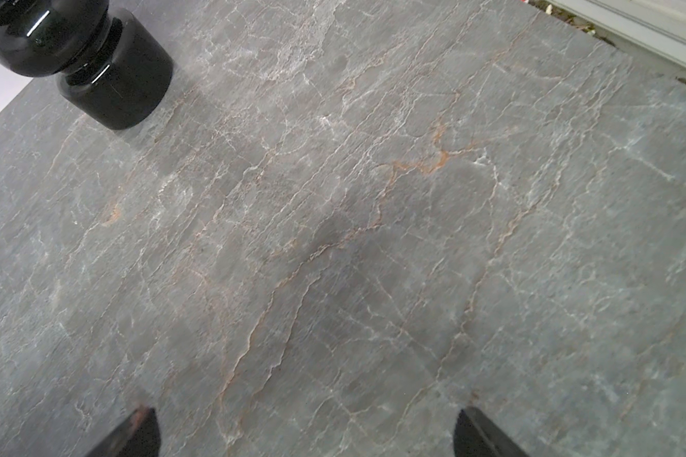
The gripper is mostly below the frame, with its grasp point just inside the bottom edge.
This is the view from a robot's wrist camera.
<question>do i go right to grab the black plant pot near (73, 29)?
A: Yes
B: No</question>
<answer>B</answer>
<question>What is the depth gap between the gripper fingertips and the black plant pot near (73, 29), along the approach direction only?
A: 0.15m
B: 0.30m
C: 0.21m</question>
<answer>C</answer>
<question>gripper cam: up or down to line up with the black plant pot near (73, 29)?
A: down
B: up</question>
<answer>B</answer>
